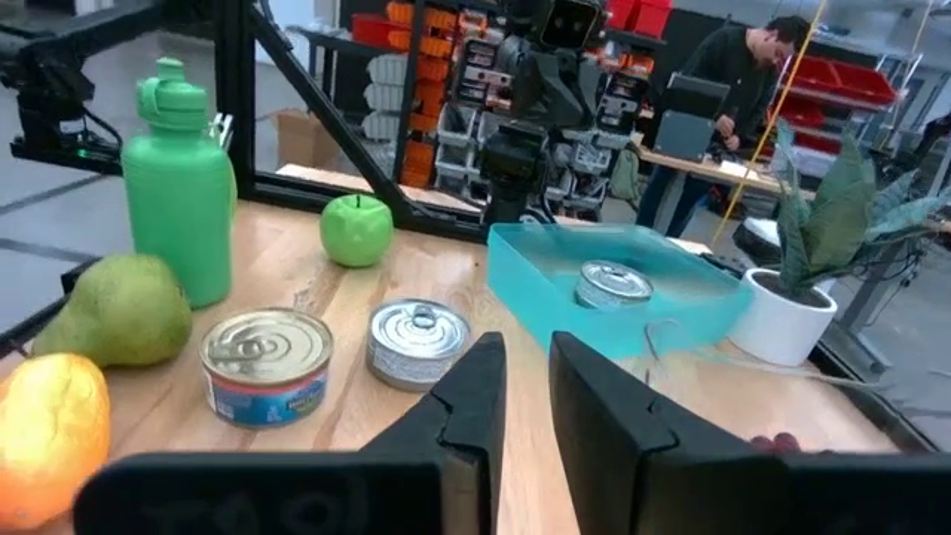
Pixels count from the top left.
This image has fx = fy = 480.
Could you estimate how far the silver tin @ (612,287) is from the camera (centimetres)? about 54 centimetres
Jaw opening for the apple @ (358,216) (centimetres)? about 7 centimetres
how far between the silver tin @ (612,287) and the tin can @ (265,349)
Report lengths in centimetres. about 36 centimetres
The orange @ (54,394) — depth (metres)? about 0.24 metres
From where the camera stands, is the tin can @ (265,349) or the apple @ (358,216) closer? the tin can
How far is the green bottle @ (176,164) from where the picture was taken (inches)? about 14 inches
